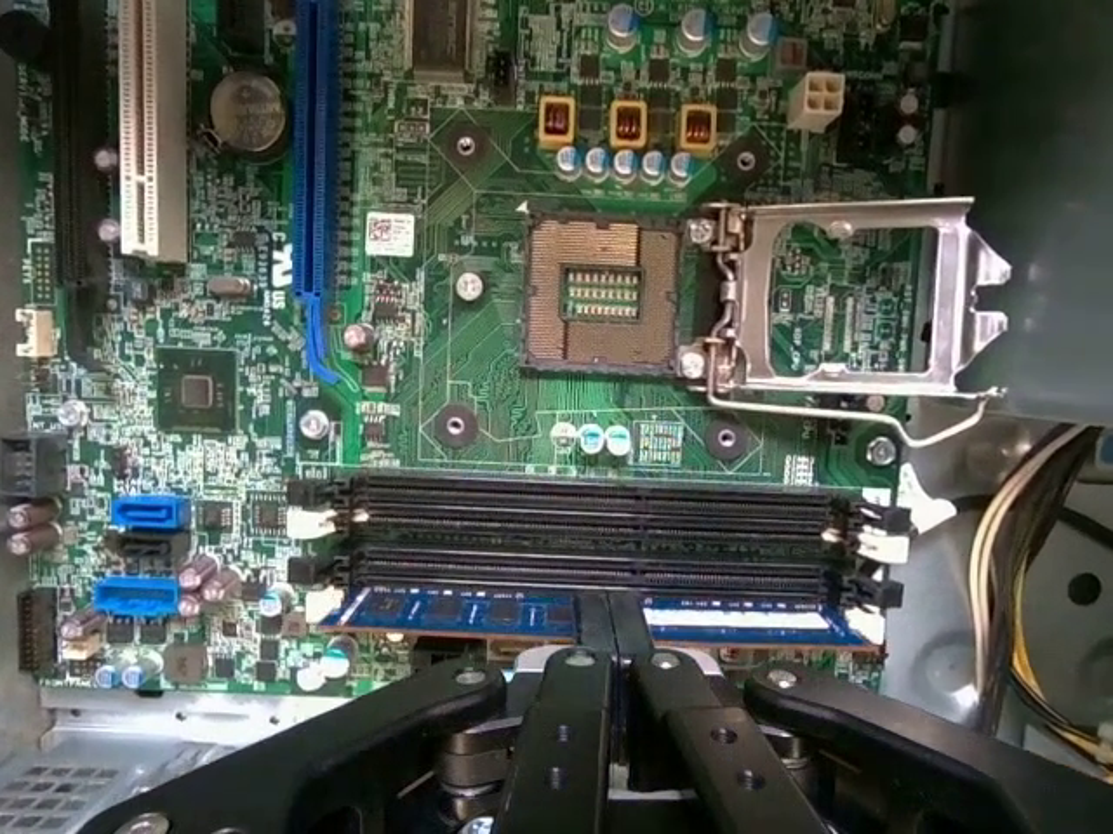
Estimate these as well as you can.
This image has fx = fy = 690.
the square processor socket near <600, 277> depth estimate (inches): 7.3
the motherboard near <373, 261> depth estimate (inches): 7.3
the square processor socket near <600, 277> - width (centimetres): 4.0
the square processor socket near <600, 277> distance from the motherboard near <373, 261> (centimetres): 6.1
